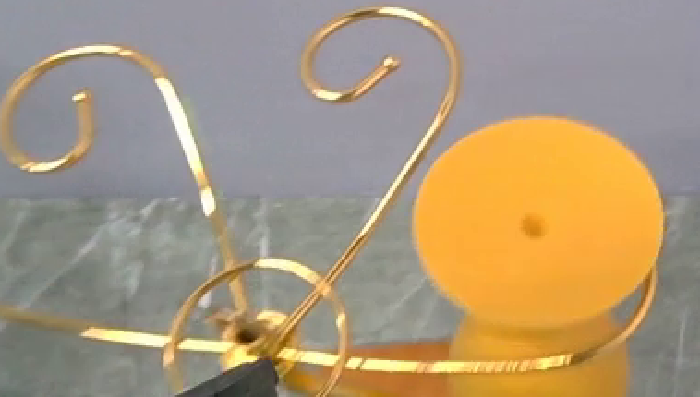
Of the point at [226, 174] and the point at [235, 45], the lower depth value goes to the point at [235, 45].
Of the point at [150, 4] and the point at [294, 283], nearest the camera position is the point at [150, 4].
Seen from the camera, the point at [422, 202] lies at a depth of 9.8 inches.
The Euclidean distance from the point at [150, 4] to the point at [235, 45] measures 2.1 inches.
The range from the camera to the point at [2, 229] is 28.0 inches.
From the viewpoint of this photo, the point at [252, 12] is 20.4 inches away.
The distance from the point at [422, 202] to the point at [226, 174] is 17.1 inches.
